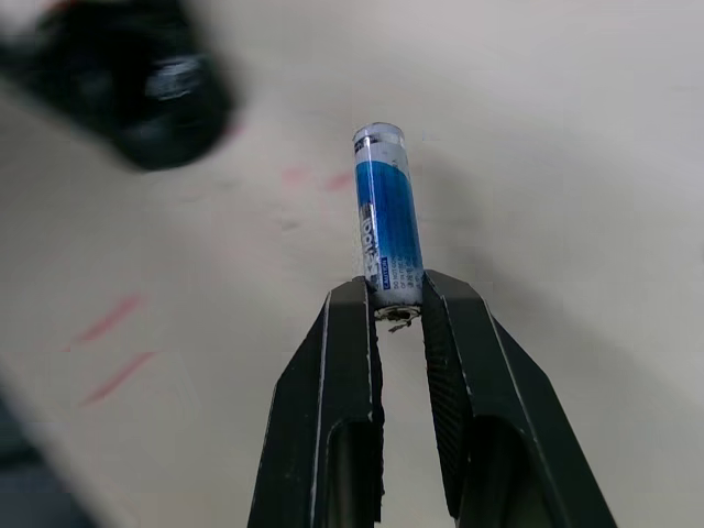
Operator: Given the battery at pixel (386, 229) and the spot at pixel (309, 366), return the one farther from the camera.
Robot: battery at pixel (386, 229)
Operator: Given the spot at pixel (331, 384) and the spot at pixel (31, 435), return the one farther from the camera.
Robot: spot at pixel (31, 435)
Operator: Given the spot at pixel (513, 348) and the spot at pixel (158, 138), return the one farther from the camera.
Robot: spot at pixel (158, 138)
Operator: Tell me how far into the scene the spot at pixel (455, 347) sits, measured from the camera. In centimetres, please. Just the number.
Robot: 6.6
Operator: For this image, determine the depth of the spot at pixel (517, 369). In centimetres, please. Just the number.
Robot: 6.4
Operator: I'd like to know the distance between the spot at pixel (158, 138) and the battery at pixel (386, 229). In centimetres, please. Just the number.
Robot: 12.0
